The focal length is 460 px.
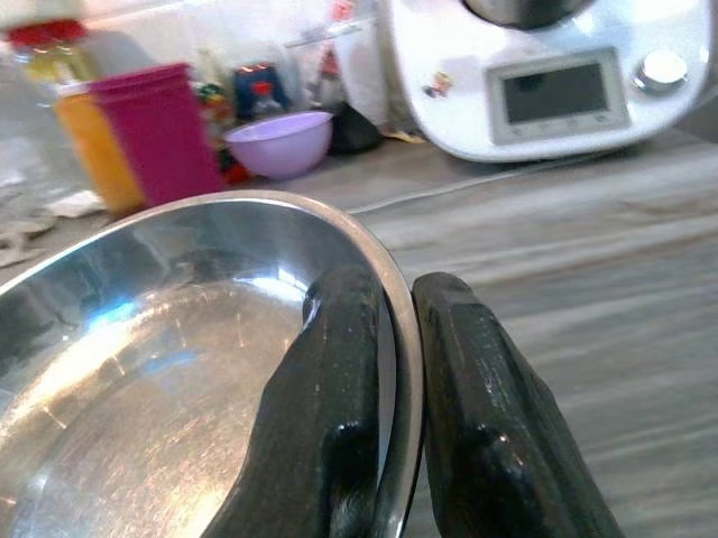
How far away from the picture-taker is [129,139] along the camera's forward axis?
0.447 m

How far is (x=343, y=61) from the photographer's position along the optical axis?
2.023ft

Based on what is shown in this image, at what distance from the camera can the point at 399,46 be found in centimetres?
47.4

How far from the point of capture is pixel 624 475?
0.527 ft

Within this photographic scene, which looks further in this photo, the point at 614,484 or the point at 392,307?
the point at 614,484

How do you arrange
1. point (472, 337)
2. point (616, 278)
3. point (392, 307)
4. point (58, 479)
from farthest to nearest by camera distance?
point (616, 278)
point (58, 479)
point (392, 307)
point (472, 337)

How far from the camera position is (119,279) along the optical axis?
0.181 m

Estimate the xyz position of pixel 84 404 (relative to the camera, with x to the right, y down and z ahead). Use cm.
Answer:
(-10.2, 5.1, 16.5)

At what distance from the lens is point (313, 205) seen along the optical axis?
142 millimetres

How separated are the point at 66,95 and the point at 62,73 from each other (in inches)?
7.30

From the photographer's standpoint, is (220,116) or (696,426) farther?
(220,116)

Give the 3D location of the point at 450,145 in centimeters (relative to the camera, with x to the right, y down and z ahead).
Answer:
(8.6, -11.6, 43.9)

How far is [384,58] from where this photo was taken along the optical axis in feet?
2.023

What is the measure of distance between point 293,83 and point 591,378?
0.592 m

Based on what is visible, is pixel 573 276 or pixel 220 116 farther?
pixel 220 116

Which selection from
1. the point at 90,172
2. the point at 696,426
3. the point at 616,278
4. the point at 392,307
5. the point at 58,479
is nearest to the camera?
the point at 392,307

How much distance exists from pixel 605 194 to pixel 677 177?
0.062 m

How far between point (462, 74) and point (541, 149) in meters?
0.110

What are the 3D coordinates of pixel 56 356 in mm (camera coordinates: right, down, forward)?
(-120, 36, 176)

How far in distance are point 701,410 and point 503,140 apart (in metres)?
0.303

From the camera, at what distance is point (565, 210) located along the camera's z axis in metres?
0.352

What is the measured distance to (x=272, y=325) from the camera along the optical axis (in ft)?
0.535

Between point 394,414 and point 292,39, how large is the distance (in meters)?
0.680
